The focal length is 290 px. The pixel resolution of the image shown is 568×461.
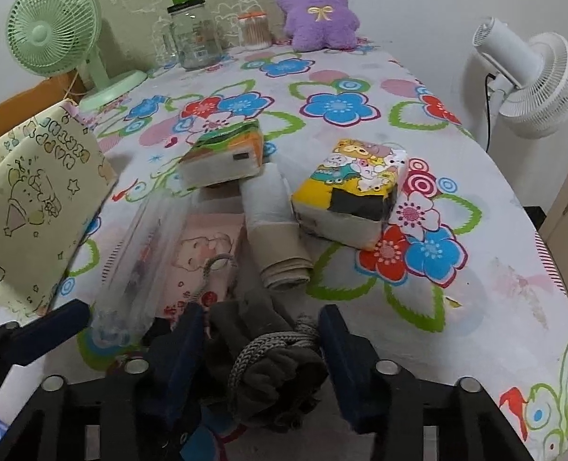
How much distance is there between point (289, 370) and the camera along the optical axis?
0.288 feet

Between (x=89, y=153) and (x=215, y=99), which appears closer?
(x=89, y=153)

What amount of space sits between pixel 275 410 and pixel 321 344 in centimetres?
3.0

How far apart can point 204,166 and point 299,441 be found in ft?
0.536

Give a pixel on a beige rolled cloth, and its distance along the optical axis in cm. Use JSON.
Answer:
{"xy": [276, 235], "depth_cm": 15.3}

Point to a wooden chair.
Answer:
[4,126]

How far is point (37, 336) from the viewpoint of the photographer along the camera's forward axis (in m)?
0.094

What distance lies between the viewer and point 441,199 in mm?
176

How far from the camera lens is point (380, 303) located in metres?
0.136

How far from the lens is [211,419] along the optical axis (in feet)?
0.352

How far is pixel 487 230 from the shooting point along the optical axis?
155 millimetres

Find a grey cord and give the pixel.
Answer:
(271, 341)

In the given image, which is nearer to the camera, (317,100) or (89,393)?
(89,393)

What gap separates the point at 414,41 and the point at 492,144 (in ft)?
1.443

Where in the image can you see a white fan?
(534, 74)

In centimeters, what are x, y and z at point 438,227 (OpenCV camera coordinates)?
(9.5, -0.2, 16.2)

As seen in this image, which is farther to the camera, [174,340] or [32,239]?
[32,239]

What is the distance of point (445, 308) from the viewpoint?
0.128m

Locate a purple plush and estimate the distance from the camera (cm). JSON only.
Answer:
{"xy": [318, 8], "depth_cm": 39.8}

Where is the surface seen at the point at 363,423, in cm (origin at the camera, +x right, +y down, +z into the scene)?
(2.2, 5.1, 6.3)

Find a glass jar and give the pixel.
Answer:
(193,37)

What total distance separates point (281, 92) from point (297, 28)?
21.9 centimetres

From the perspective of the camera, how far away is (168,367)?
0.242 ft
